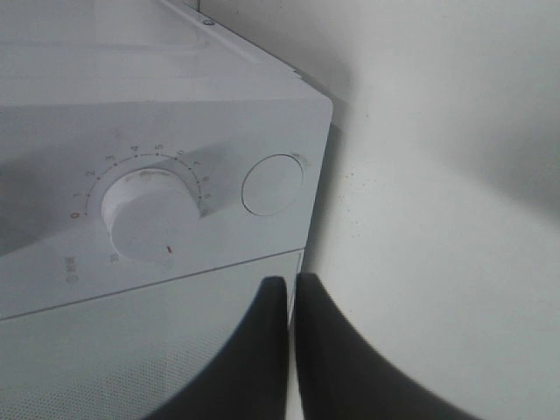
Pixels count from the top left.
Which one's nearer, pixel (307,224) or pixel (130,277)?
pixel (130,277)

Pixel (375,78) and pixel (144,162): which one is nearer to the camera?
pixel (144,162)

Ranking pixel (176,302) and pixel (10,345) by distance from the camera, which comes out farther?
pixel (176,302)

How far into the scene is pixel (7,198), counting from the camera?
approx. 15.9 cm

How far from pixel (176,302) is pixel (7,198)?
approx. 9.4 cm

